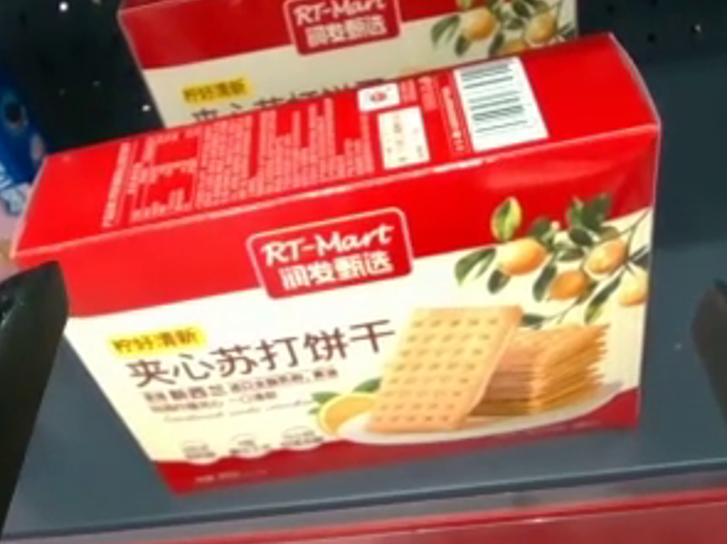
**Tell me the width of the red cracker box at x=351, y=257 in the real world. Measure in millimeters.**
Probably around 199 millimeters.

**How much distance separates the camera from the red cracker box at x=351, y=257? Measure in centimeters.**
Somewhere near 25.5 centimeters.

